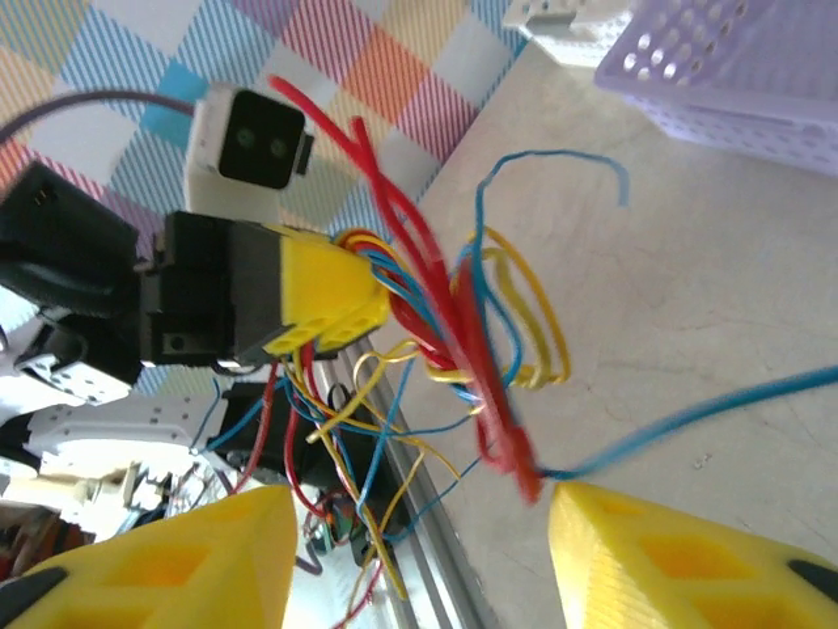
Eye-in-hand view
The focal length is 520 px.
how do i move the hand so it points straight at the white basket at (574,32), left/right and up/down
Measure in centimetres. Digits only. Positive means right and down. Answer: [+12.9, -9.7]
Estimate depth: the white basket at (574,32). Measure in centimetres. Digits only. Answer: 42.0
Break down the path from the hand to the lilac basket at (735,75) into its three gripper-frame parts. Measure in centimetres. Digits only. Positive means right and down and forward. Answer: [+22.4, -6.6, +33.1]
